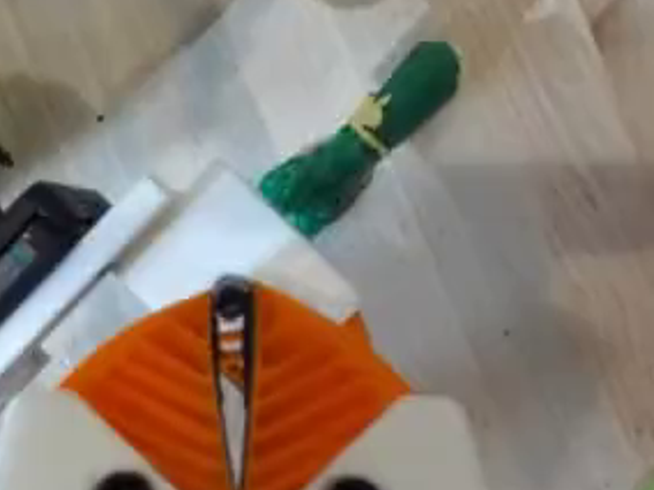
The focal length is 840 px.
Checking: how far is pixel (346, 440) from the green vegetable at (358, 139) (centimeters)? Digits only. 21.8
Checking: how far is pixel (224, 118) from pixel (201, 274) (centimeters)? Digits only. 18.6
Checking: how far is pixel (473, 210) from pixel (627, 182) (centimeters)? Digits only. 6.1
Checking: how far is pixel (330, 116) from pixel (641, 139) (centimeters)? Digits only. 12.7
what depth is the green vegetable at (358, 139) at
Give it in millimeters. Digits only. 355
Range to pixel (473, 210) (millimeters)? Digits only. 372
